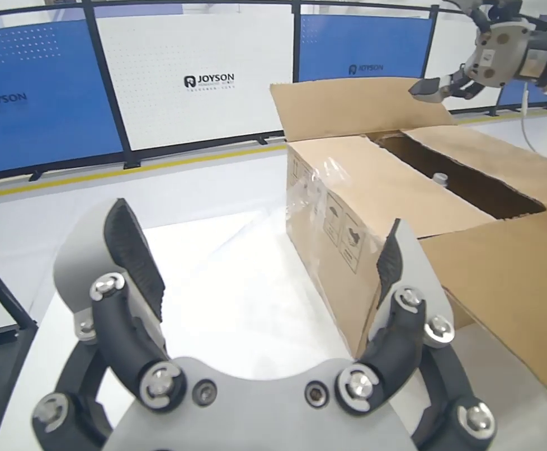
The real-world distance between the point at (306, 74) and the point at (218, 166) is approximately 1.14 meters.
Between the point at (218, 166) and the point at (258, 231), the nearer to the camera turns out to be the point at (258, 231).
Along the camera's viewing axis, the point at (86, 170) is 2.08 meters out.
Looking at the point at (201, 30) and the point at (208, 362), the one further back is the point at (201, 30).
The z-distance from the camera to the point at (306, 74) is 2.28 meters.
